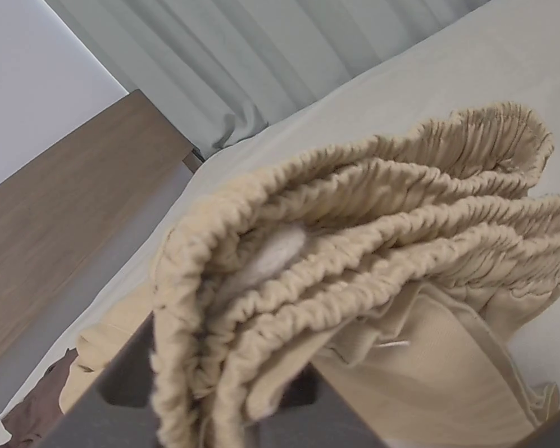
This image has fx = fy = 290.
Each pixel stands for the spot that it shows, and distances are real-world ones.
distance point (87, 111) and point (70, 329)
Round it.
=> 86 cm
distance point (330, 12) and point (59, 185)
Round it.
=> 106 cm
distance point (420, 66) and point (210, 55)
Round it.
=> 74 cm
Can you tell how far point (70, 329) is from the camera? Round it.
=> 70 cm
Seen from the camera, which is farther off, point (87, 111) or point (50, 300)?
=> point (87, 111)
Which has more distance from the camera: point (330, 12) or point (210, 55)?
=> point (210, 55)
